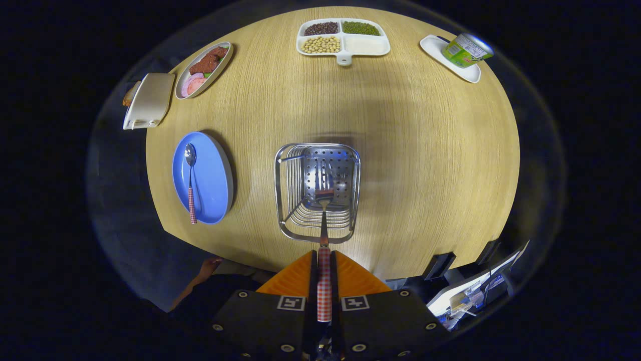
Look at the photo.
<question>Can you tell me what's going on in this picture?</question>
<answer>A gripper holds a utensil with a red-and-white checked handle over a metal basket on a round-looking wooden table, with several dishes set around it.</answer>
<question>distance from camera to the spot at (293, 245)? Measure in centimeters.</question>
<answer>29.9</answer>
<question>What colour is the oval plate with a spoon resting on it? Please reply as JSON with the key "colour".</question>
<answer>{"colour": "blue"}</answer>
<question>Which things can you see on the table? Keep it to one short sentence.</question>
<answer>There's a metal wire basket, a plate with a spoon on it, a divided dish of beans, an oval dish with pink and brown items, and a small tray with a green-labelled container.</answer>
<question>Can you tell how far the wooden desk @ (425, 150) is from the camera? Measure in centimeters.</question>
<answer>20.3</answer>
